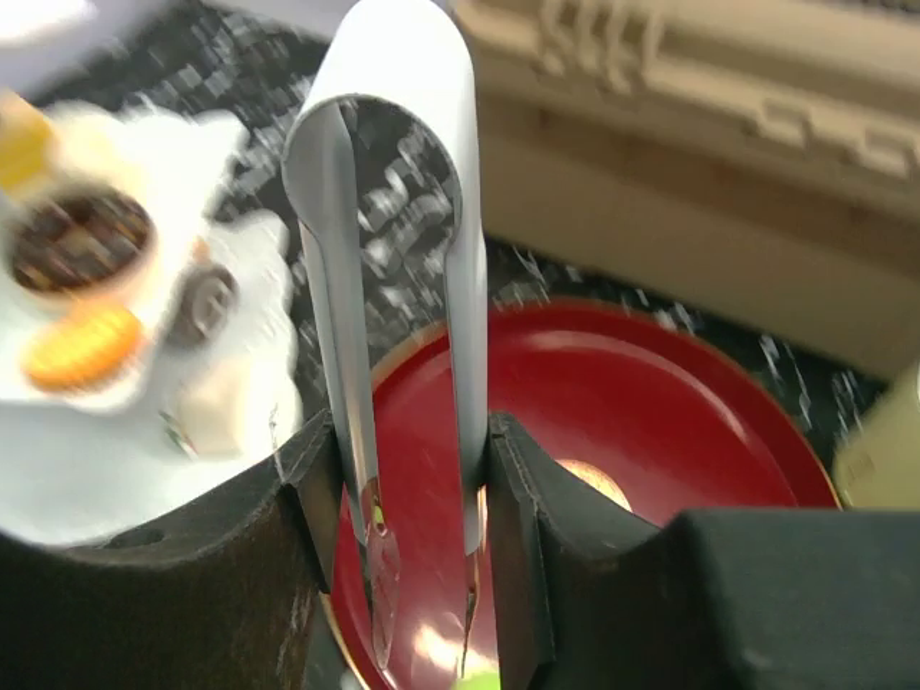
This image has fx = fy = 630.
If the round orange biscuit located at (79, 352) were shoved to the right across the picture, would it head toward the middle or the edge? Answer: The middle
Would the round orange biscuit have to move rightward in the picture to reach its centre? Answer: Yes
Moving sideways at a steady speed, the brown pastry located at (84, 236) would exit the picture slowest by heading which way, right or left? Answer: Right
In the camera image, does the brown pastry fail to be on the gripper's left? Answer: No
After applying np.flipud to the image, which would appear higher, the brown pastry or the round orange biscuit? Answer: The round orange biscuit
